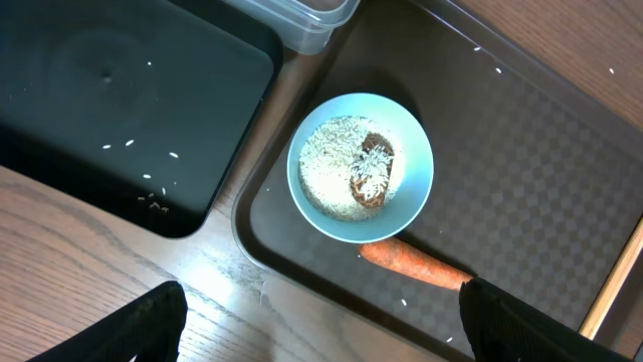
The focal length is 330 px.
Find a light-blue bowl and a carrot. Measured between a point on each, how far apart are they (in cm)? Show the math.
Light-blue bowl: at (365, 105), depth ≈ 27.7 cm
Carrot: at (392, 254), depth ≈ 28.6 cm
Gap in the image plane ≈ 13.1 cm
Depth gap = 28.6 − 27.7 = 0.9 cm
Straight-line distance = √(gap in the image plane² + depth gap²) = √(13.1² + 0.9²) = 13.1 cm
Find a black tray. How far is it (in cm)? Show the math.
Position in the image: (529, 215)
Edge pixels: (372, 321), (530, 58)
Size in pixels = √((530 − 372)² + (321 − 58)²) = 307 px
Physical size ≈ 30.5 cm
Distance from the camera = focal length × physical size / size in pixels = 330 × 30.5 / 307 = 32.8 cm
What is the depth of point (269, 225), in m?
0.302
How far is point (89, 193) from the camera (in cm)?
27.8
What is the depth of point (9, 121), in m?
0.273
